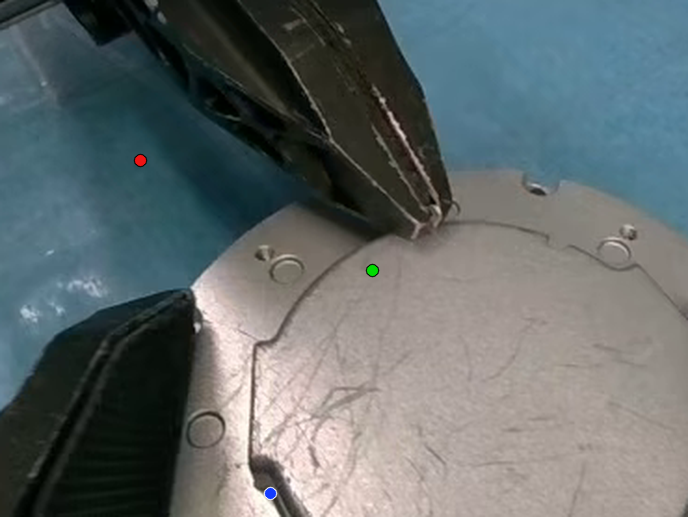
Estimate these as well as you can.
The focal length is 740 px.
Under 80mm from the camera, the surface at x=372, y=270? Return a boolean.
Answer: false
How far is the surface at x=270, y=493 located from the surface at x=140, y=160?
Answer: ~116mm
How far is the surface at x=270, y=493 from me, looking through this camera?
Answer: ~82mm
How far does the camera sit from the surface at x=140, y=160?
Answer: ~179mm
